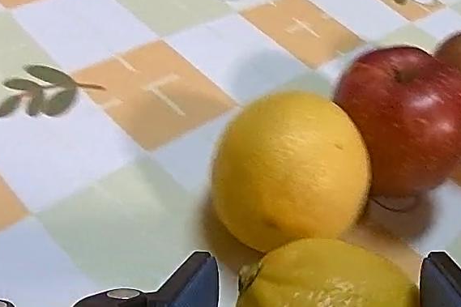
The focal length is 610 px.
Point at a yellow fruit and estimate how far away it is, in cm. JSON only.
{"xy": [289, 170], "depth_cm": 19.0}
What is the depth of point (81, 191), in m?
0.21
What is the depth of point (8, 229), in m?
0.19
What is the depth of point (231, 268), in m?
0.21
